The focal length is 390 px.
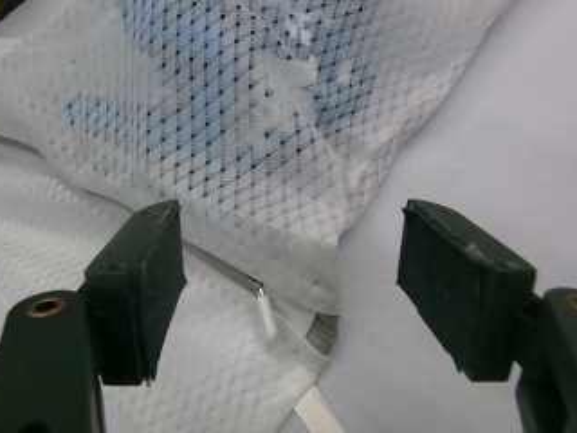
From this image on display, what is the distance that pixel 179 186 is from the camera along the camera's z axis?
178 mm

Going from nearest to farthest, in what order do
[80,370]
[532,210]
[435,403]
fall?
[80,370] → [435,403] → [532,210]

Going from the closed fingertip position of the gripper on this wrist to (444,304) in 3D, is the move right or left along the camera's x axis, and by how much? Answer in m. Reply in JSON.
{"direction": "right", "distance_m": 0.031}

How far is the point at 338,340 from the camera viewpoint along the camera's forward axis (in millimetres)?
163

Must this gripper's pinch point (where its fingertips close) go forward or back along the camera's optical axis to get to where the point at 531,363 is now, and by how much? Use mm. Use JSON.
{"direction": "back", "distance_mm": 42}

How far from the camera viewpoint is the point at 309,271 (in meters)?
0.17

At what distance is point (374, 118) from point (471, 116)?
0.164 feet

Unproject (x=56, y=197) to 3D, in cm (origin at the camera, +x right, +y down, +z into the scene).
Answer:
(-13.6, -1.1, 22.3)

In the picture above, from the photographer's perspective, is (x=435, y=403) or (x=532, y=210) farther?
(x=532, y=210)

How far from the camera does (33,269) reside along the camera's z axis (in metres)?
0.20

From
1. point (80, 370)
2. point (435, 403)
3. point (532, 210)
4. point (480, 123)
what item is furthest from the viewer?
point (480, 123)

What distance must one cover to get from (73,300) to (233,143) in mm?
119

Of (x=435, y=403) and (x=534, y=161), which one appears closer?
(x=435, y=403)

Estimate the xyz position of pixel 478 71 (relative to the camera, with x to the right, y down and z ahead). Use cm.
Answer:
(10.2, -7.8, 21.4)

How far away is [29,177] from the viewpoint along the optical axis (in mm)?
236

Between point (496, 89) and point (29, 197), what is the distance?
270 mm

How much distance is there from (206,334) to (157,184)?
0.236ft

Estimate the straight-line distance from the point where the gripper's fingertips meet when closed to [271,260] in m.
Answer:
0.06

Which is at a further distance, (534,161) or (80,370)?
(534,161)

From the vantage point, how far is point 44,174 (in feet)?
0.76

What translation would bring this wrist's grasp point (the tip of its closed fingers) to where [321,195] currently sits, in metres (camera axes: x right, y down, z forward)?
(0.011, -0.016, 0.062)

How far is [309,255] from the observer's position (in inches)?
6.55

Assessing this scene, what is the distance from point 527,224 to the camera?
0.17 meters

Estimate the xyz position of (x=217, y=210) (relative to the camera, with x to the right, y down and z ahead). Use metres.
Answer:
(-0.032, -0.003, 0.174)

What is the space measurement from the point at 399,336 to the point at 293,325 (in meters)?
0.04

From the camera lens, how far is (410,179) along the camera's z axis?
191 millimetres

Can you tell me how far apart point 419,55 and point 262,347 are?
161 millimetres
